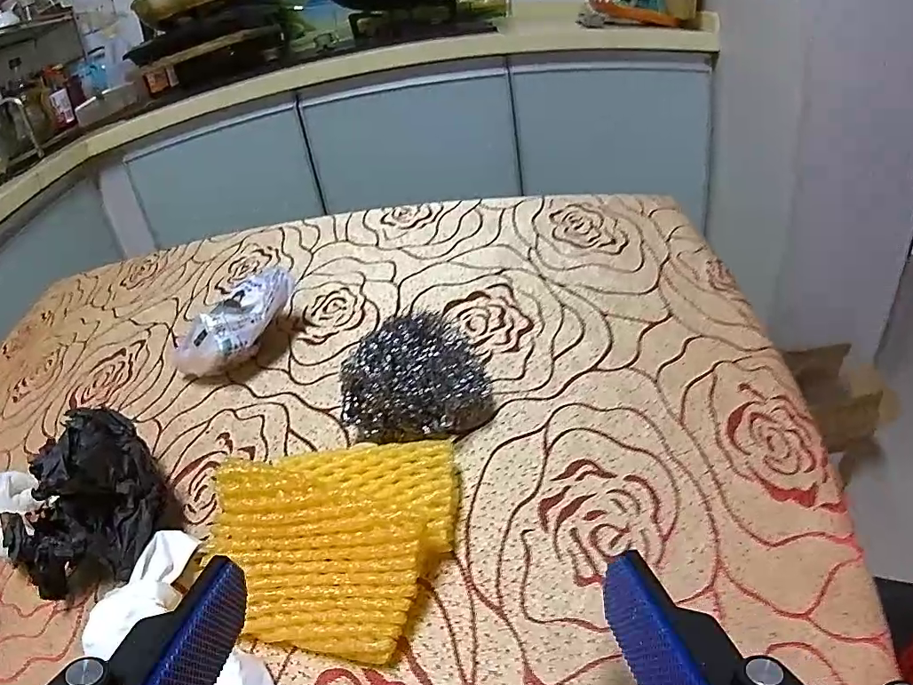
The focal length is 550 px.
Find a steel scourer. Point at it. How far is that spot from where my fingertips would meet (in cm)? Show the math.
Where the fingertips would meet: at (430, 572), depth ≈ 12.9 cm
Steel scourer: at (411, 381), depth ≈ 22.6 cm
Forward = object depth − fingertip depth = 22.6 − 12.9 = 9.7 cm
Right of the fingertips ≈ -0.7 cm
Down from the fingertips ≈ -5.3 cm
Straight-line distance = √(forward² + right² + down²) = √(9.7² + (-0.7)² + (-5.3)²) = 11.1 cm
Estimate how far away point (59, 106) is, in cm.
94.2
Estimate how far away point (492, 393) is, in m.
0.244
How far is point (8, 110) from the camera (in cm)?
81.1
